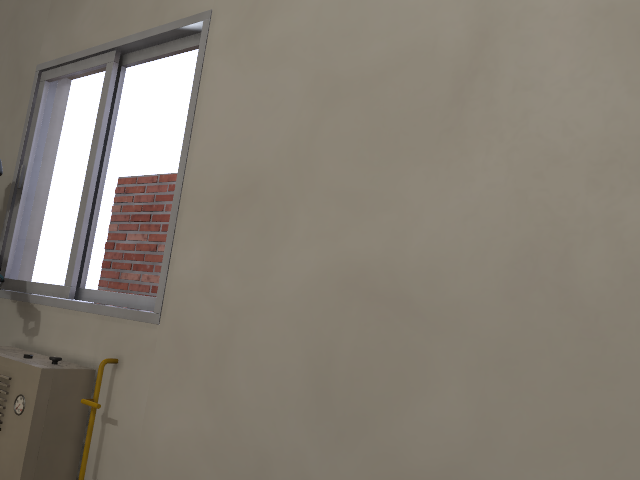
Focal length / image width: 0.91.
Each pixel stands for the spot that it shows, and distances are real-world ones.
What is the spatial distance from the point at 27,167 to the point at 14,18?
0.85m

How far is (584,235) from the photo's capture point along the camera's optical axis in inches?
41.99

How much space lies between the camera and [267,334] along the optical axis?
1469mm

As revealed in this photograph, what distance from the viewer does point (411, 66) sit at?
1364 millimetres

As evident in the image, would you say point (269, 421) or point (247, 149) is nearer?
point (269, 421)

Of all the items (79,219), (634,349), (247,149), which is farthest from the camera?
(79,219)

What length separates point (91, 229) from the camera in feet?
6.96

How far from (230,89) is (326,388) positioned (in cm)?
92.3

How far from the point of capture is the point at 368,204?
1.36 meters

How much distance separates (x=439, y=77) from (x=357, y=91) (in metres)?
0.22

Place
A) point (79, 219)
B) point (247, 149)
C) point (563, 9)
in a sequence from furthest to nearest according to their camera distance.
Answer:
point (79, 219) > point (247, 149) > point (563, 9)

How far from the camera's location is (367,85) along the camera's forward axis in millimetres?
1431

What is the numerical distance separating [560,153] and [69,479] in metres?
1.66

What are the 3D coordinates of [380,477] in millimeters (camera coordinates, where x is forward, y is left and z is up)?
(1214, -125, -492)

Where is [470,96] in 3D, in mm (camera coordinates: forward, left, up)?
(1258, -323, 308)

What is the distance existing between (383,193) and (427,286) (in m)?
0.25

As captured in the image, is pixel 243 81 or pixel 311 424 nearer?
pixel 311 424

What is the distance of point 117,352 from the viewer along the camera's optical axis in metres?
1.81

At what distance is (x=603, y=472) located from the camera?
977mm

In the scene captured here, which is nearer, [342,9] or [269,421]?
[269,421]

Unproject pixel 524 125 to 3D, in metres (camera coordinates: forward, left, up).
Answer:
(1.174, -0.410, 0.229)

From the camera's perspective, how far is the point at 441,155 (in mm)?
1273

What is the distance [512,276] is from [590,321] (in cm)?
16.1
